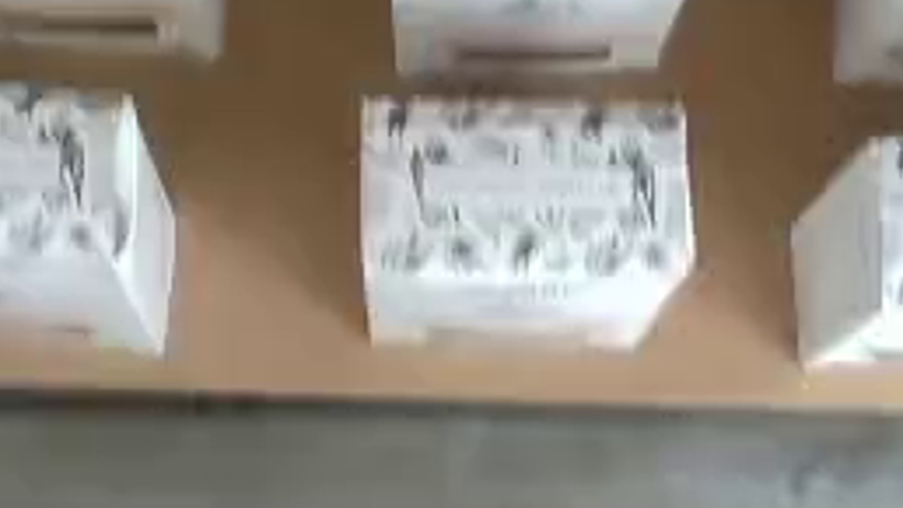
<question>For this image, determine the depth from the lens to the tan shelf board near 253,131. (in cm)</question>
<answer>approx. 96.6 centimeters</answer>
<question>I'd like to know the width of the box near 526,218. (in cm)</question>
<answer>approx. 12.1 centimeters</answer>
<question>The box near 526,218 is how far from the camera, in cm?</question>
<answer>approx. 77.3 centimeters</answer>
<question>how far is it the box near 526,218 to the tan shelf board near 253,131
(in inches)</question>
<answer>approx. 9.3 inches</answer>
